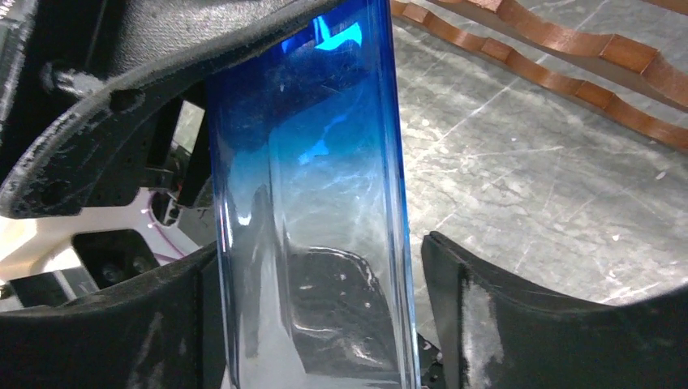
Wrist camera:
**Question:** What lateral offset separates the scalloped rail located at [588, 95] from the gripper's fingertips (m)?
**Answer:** Right by 0.215 meters

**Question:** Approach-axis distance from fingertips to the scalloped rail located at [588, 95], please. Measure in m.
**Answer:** 0.182 meters

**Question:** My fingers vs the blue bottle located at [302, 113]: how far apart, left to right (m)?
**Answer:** Left by 0.009 meters

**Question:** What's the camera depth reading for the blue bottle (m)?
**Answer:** 0.110 meters

